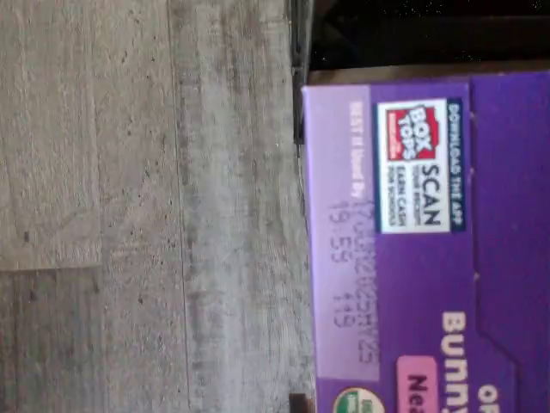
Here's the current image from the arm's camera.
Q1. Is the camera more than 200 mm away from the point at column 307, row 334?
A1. Yes

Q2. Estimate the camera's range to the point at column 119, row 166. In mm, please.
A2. 372

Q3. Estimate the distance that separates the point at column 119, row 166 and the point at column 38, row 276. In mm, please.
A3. 97

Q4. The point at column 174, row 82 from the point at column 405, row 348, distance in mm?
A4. 314

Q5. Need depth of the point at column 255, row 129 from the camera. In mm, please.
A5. 372

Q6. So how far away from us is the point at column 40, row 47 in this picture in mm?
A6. 372

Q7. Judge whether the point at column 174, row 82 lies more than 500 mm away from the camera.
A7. No

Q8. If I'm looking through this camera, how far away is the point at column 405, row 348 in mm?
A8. 100

